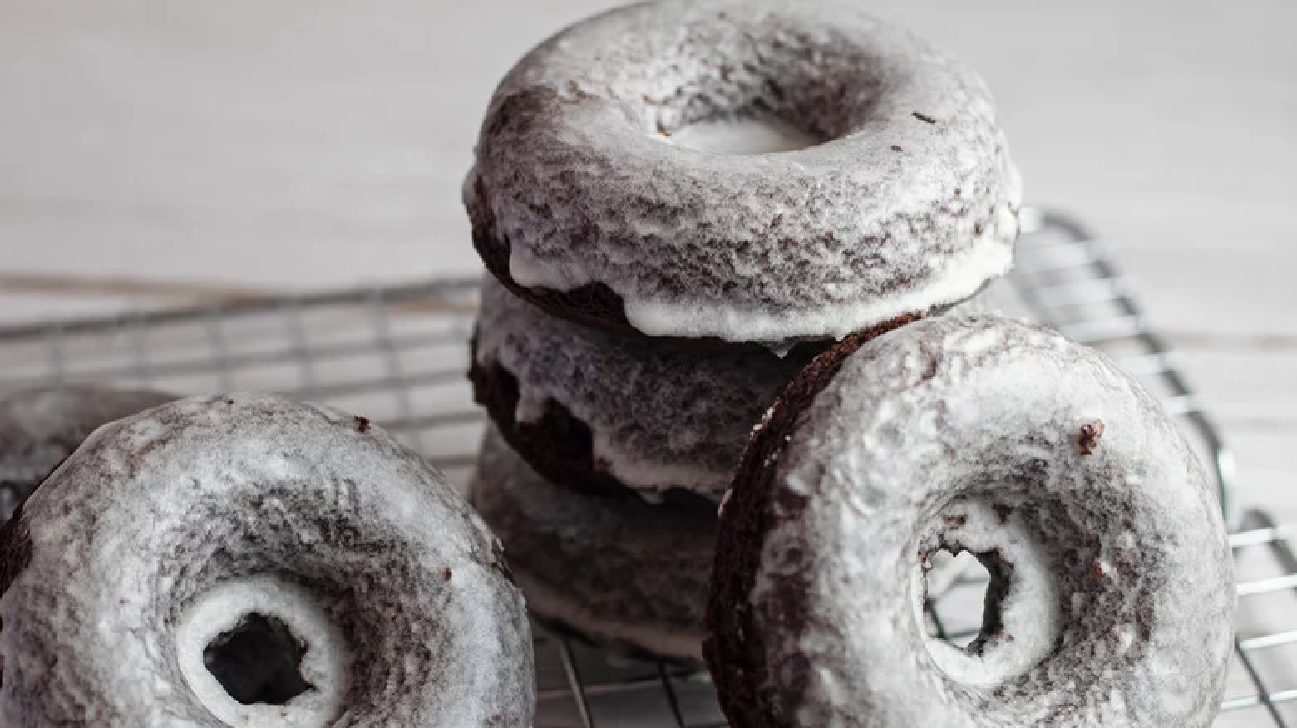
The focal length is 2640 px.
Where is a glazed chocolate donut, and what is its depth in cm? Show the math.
Location: (621, 401)
Edges: (471, 371), (750, 427)
Apparent size = sqrt((750 - 471)^2 + (427 - 371)^2) = 285 px
Actual size ≈ 4.3 cm
Depth = focal length * actual size / apparent size = 2640 * 4.3 / 285 = 39.8 cm
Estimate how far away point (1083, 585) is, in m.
0.366
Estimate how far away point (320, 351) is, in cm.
51.5
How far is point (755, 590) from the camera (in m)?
0.346
